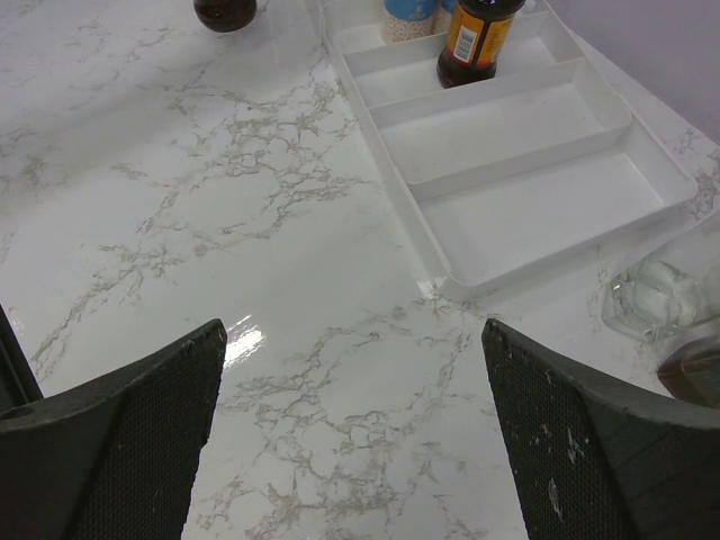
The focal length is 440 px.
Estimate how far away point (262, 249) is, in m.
0.416
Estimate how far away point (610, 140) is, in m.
0.463
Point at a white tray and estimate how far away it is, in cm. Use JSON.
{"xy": [513, 169], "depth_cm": 44.5}
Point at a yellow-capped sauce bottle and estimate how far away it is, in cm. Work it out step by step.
Location: (480, 25)
Edge pixels: (449, 31), (500, 49)
Apparent span = √((500 − 449)² + (49 − 31)²) = 54 px
True span ≈ 5.5 cm
Distance = focal length × true span ÷ apparent span = 440 × 5.5 ÷ 54 = 44.8 cm
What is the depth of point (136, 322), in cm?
38.3
